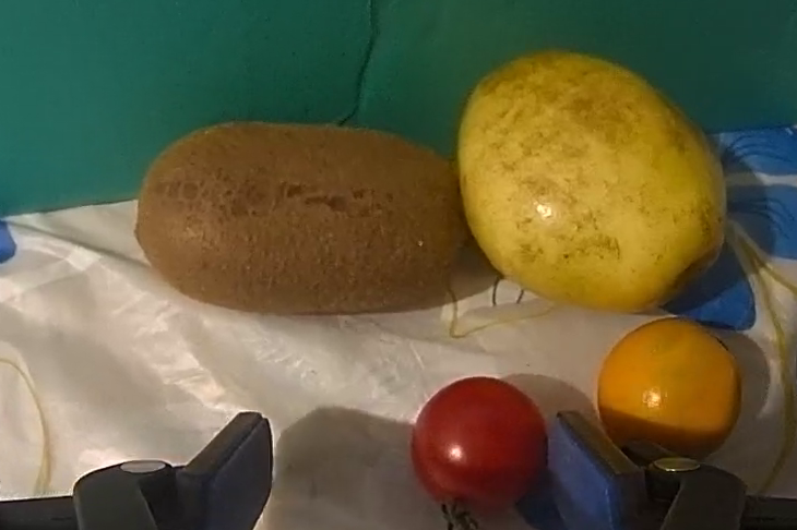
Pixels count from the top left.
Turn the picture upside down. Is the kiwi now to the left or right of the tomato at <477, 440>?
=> right
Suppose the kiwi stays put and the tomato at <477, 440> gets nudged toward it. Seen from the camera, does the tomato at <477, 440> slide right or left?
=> left
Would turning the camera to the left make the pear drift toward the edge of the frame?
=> yes
